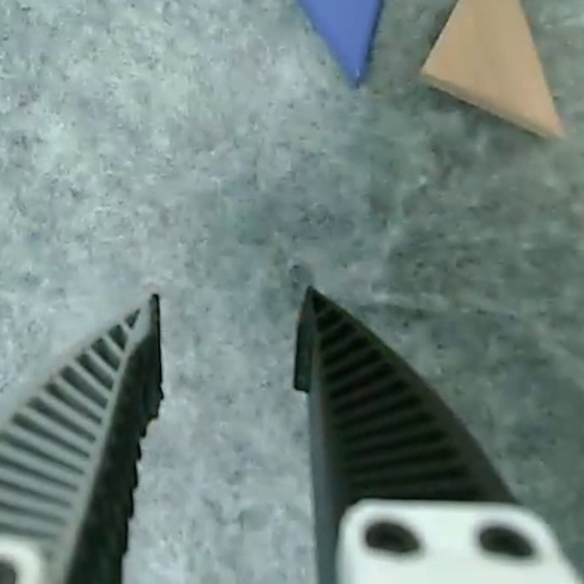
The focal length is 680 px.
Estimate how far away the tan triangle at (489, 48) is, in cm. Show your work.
True span ≈ 2.4 cm
Edges: (420, 71), (532, 34)
Apparent span = √((532 − 420)² + (71 − 34)²) = 118 px
Distance from the camera = focal length × true span ÷ apparent span = 680 × 2.4 ÷ 118 = 13.8 cm
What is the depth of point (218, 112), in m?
0.16
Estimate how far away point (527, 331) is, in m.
0.15
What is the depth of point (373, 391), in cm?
10.2
